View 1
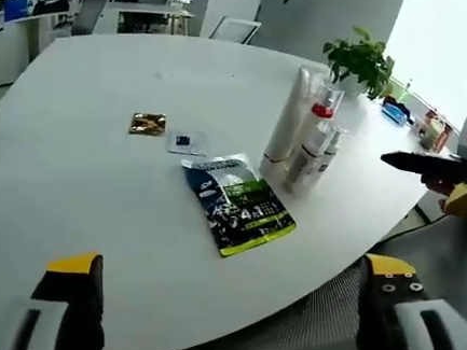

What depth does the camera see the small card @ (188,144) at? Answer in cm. 37.8cm
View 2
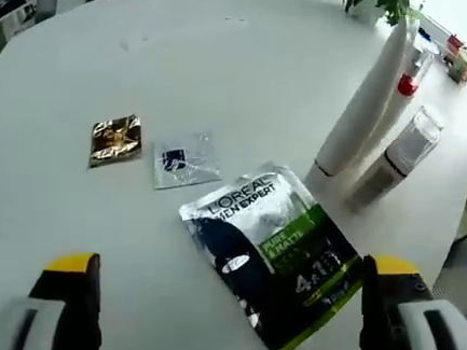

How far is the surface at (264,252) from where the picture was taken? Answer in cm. 18.6cm
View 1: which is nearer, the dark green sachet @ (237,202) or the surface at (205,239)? The surface at (205,239)
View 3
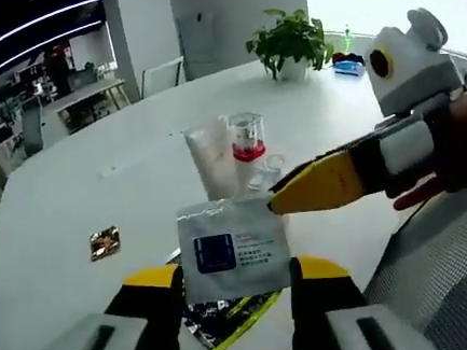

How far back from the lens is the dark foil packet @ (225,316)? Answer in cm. 23.4cm
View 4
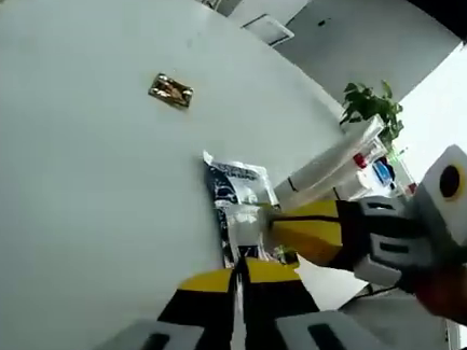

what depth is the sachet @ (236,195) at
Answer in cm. 27.8cm
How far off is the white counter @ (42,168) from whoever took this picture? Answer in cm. 14.4cm
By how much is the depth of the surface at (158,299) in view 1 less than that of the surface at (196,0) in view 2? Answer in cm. 33.3cm
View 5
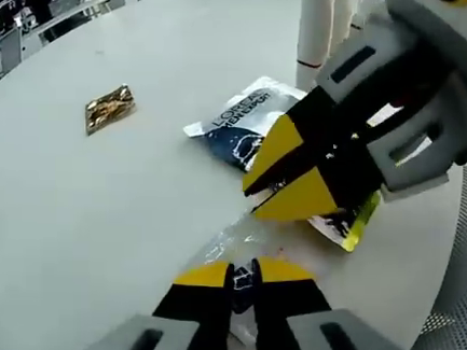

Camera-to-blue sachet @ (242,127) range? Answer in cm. 18.7cm
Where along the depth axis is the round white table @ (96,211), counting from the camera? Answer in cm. 15.2cm
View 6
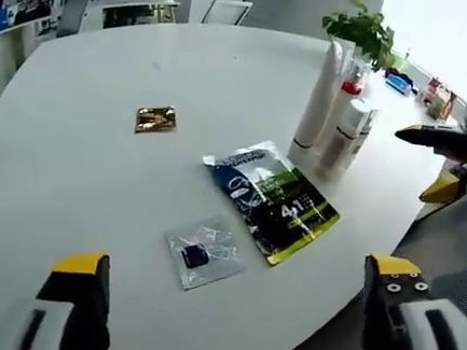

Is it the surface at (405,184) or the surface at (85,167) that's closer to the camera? The surface at (85,167)
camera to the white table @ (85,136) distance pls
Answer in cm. 28.9cm
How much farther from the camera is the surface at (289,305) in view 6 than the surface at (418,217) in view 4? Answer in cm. 5.2cm
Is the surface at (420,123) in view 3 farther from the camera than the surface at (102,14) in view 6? No
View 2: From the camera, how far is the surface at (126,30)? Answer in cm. 39.3cm
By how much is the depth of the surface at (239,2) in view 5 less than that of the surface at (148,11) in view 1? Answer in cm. 136.1cm
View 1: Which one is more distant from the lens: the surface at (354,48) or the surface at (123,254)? The surface at (354,48)
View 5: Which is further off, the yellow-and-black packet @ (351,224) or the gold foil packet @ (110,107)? The gold foil packet
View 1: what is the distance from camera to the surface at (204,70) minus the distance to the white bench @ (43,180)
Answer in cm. 43.1cm
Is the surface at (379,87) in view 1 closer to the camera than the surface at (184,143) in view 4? No
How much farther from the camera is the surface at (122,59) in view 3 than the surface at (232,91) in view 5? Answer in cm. 224.2cm
